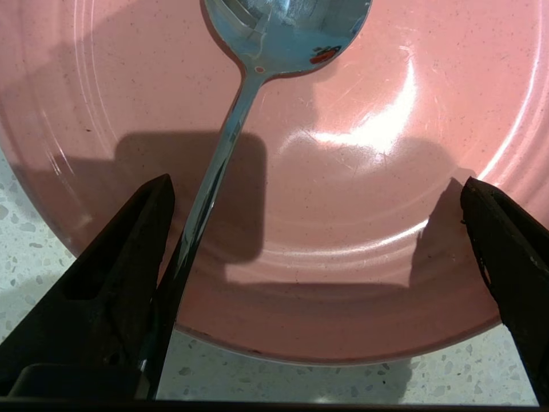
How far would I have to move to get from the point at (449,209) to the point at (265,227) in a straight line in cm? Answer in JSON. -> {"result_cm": 6.1}
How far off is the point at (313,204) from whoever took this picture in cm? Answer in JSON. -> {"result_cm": 12.2}
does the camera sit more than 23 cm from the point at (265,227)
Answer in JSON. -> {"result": false}
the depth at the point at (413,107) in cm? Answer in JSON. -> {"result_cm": 12.5}
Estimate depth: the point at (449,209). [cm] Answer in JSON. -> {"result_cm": 12.1}
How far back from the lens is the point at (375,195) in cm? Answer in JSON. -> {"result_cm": 12.2}
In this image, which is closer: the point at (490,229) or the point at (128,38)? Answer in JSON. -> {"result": "point at (490,229)"}
